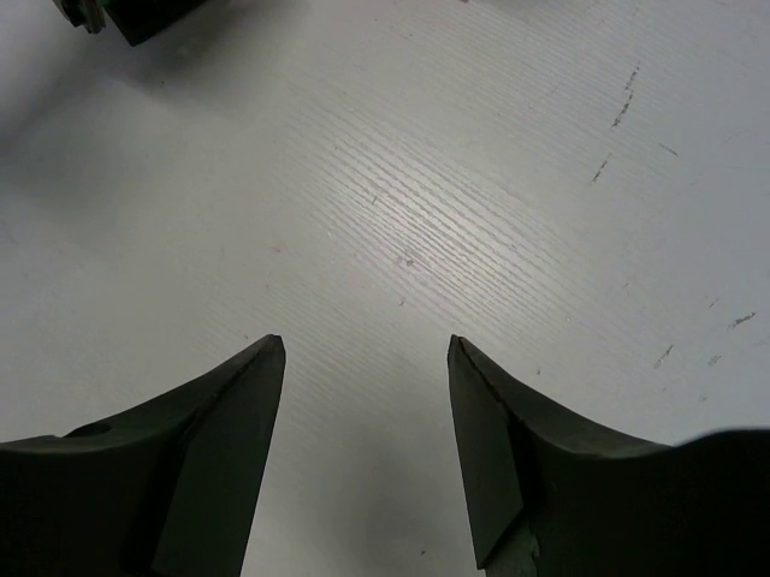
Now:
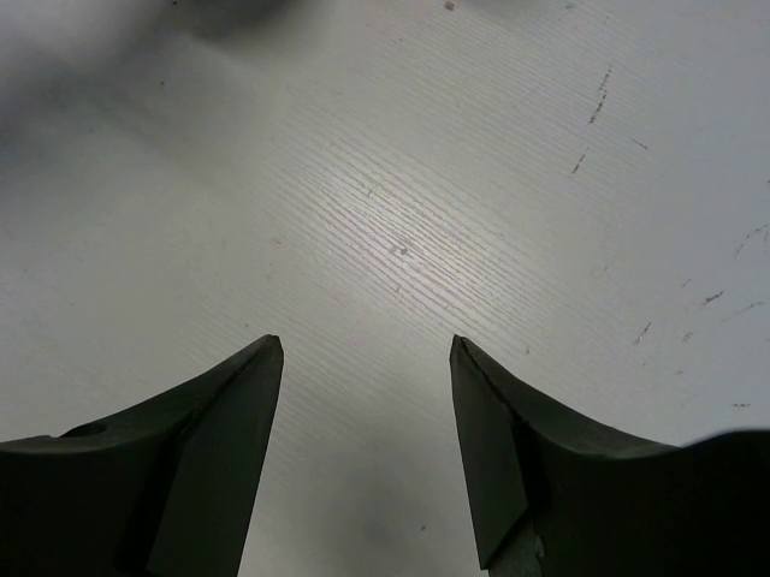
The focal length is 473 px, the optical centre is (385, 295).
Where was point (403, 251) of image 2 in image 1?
[409, 263]
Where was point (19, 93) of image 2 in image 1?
[19, 92]
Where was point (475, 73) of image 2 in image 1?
[490, 71]
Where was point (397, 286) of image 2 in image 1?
[402, 300]
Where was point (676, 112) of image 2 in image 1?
[711, 114]
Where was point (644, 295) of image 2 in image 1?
[667, 314]
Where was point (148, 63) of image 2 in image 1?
[148, 61]
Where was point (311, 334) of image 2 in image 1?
[311, 348]
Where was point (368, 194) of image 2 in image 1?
[373, 201]
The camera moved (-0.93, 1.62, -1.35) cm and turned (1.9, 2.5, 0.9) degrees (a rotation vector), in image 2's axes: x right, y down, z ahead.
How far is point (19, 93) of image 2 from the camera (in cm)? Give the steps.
In image 1: (19, 92)
Lens distortion: small
Without the rotation = (19, 92) rotated by (-1.9, -2.5, -0.9) degrees = (-13, 109)
Disparity in x = -13 - 19 = -32 px
Pixels from centre = -13 - 385 = -398 px
Depth = (focal length * move right - pixels from centre * move ahead) / disparity = (473 * (-0.93) - (-398) * (-1.35)) / (-32) = (-439.89 - 537.3) / (-32) = -977.19 / (-32) = 30.5 cm
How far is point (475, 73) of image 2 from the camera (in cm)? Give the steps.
In image 1: (490, 71)
Lens distortion: small
Without the rotation = (490, 71) rotated by (-1.9, -2.5, -0.9) degrees = (464, 90)
Disparity in y = 90 - 73 = 17 px
Pixels from centre = 90 - 295 = -205 px
Depth = (focal length * move down - pixels from centre * move ahead) / disparity = (473 * 1.62 - (-205) * (-1.35)) / 17 = (766.26 - 276.75) / 17 = 489.51 / 17 = 28.8 cm
